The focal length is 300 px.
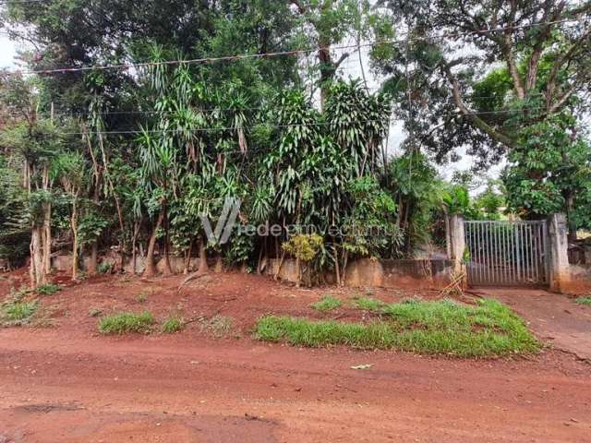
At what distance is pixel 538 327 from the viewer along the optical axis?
509cm

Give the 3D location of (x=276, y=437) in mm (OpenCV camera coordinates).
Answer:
(-152, 1731, 2410)

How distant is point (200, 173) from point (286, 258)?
10.3 ft

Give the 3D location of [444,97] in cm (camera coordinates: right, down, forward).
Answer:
(507, -422, 1020)

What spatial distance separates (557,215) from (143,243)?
34.8 feet

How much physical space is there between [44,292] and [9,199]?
2446 mm

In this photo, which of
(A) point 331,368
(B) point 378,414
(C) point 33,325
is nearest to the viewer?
(B) point 378,414

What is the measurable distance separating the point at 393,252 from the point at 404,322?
280cm

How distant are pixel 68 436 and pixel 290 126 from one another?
6277 mm

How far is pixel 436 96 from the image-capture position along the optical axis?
10.2 meters

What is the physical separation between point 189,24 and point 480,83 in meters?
9.77

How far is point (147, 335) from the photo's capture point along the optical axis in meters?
4.92

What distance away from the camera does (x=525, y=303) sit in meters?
6.30

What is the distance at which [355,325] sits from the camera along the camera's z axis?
4785mm

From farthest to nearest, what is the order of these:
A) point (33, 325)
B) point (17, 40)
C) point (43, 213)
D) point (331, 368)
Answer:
point (17, 40)
point (43, 213)
point (33, 325)
point (331, 368)

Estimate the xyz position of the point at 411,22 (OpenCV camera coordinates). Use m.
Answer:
(3.54, -6.07, 9.16)

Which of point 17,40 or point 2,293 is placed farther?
point 17,40

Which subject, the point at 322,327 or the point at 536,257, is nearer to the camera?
the point at 322,327

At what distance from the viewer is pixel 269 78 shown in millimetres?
8586

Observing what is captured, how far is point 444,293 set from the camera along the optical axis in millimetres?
6605

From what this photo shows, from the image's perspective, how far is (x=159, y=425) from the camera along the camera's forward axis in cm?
256

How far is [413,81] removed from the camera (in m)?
9.45

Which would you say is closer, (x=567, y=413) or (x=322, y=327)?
(x=567, y=413)
